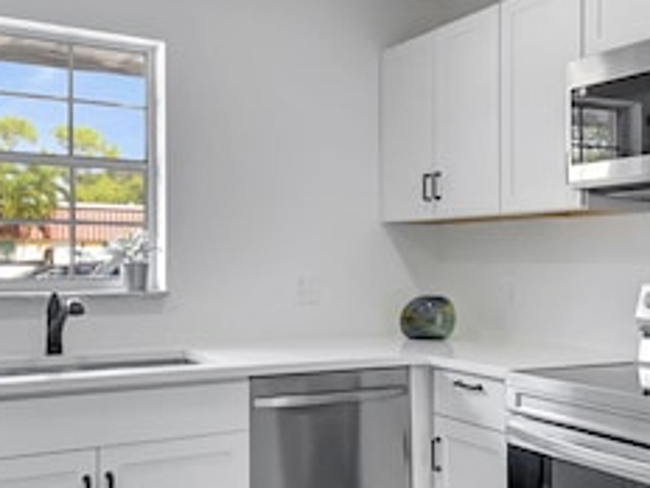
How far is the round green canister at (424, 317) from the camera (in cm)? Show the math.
Endpoints: (399, 317), (456, 317)
True size ≈ 23.2 cm
Apparent size = 456 - 399 = 57 px
Focal length ≈ 820 px
Distance from the camera = focal length * true size / apparent size = 820 * 23.2 / 57 = 333.8 cm
